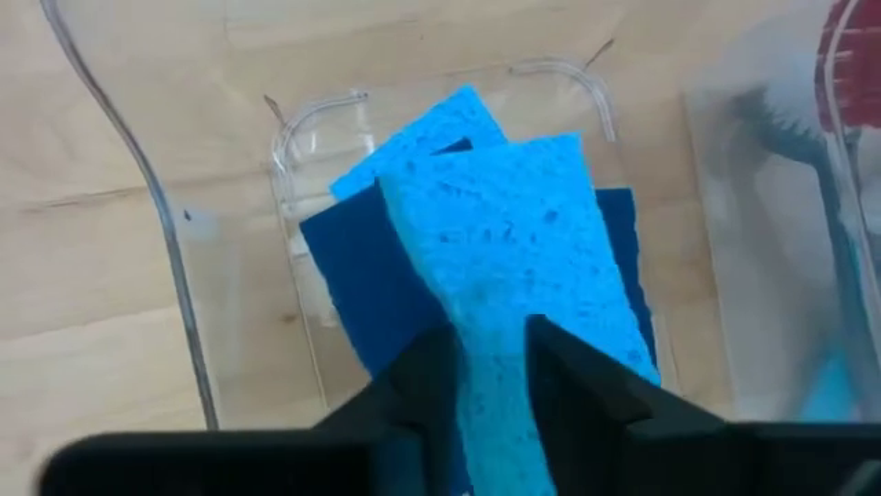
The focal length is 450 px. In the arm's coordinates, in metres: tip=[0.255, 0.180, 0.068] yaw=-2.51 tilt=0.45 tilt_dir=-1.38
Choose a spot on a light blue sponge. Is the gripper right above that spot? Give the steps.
Light blue sponge: pixel (510, 236)
Spot straight below the gripper: (485, 330)
Gap right in the picture ~ 0.007 m
Gap up in the picture ~ 0.023 m
Picture right, in the arm's axes = (cos(yaw), sin(yaw)) = (cos(-2.51), sin(-2.51)) = (-0.807, -0.590)
Picture up, in the arm's axes = (-sin(yaw), cos(yaw)) = (0.590, -0.807)
Move = gap right * picture right + gap up * picture up = 0.007 * (-0.807, -0.590) + 0.023 * (0.590, -0.807) = (0.008, -0.023) m
Goal = tip + move = (0.255, 0.180) + (0.008, -0.023) = (0.263, 0.157) m
Length of the move = sqrt(0.008**2 + (-0.023)**2) = 0.024 m
Lined up (within 0.02 m)? 0.024 >= 0.02, so no
